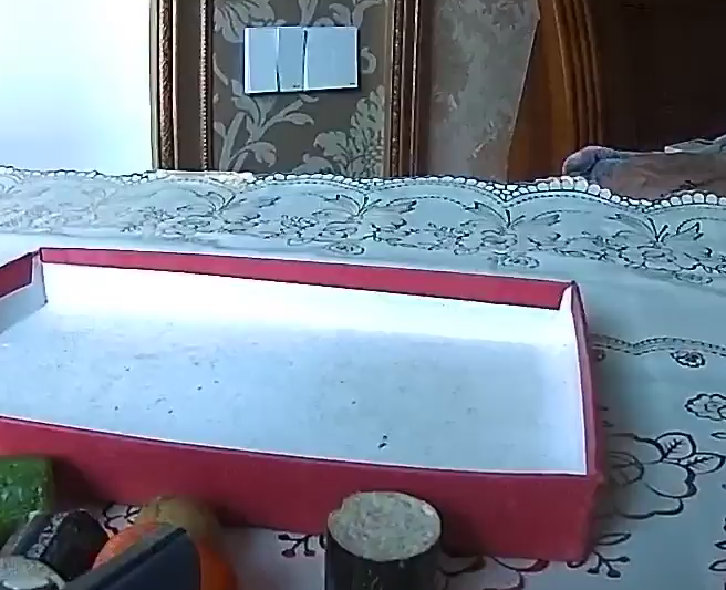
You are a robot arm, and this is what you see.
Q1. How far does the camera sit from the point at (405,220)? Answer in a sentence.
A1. The distance from the camera to the point at (405,220) is 652 millimeters.

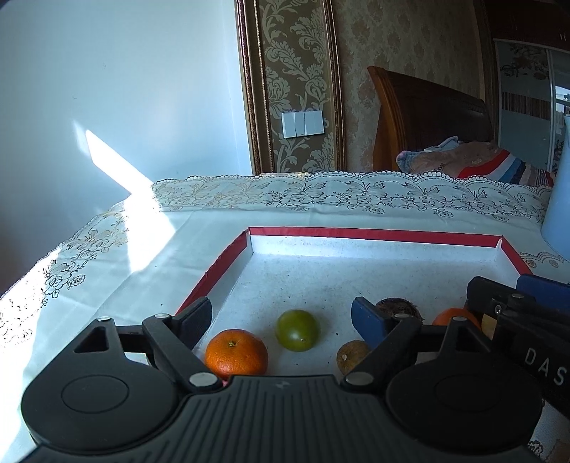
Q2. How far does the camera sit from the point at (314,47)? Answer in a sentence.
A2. The distance from the camera to the point at (314,47) is 793 millimeters.

